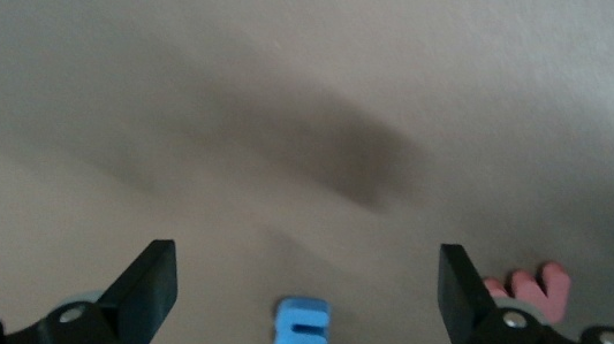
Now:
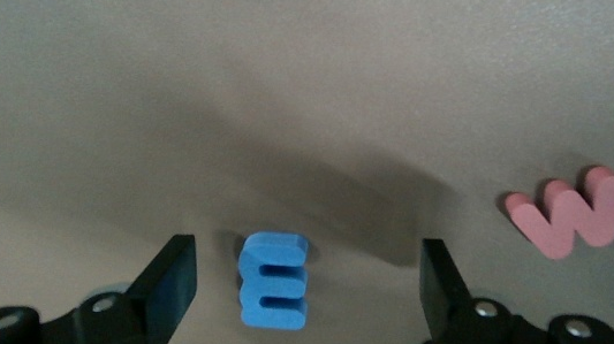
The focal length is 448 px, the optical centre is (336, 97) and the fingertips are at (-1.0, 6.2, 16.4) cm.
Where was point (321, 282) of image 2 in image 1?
[341, 339]
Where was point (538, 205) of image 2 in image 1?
[507, 289]
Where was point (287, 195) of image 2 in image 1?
[308, 266]
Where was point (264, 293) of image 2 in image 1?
out of view
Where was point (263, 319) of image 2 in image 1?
out of view
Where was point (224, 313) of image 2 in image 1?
out of view
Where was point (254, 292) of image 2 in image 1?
out of view
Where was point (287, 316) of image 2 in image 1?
out of view
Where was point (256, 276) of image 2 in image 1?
[289, 332]
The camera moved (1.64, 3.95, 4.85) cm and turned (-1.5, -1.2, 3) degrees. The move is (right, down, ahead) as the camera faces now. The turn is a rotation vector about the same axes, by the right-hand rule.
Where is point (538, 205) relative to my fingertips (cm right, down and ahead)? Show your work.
Match in image 1: (507, 289)
Lens distortion: small
With the camera's turn undone = (507, 289) rotated by (1.5, 1.2, -3) degrees = (525, 267)
Parallax in y = 267 - 205 = 62 px
Pixels from centre = 267 - 97 = 170 px
Depth = (focal length * move down - pixels from centre * move ahead) / parallax = (448 * 3.95 - 170 * 4.85) / 62 = (1769.6 - 824.5) / 62 = 945.1 / 62 = 15.2 cm
Right of the camera = (x - centre x) * depth / focal length = (538 - 336) * 15.2 / 448 = 6.9 cm
Down from the camera = (y - centre y) * depth / focal length = (205 - 97) * 15.2 / 448 = 3.7 cm
From the fingertips = (right, down, depth) - fingertips = (6.9, 3.7, 15.2) - (-1.0, 6.2, 16.4) = (7.9, -2.5, -1.2) cm
Would closing now pinch that exact spot? no
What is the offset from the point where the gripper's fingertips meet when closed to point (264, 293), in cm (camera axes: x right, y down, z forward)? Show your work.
Match in image 1: out of view, so can't triangulate
Estimated depth ≈ 15.8 cm
Right of the camera = (x - centre x) * depth / focal length = (264 - 336) * 15.8 / 448 = -2.5 cm
Down from the camera = (y - centre y) * depth / focal length = (293 - 97) * 15.8 / 448 = 6.9 cm
From the fingertips = (right, down, depth) - fingertips = (-2.5, 6.9, 15.8) - (-1.0, 6.2, 16.4) = (-1.5, 0.7, -0.6) cm
Would closing now pinch that exact spot? yes
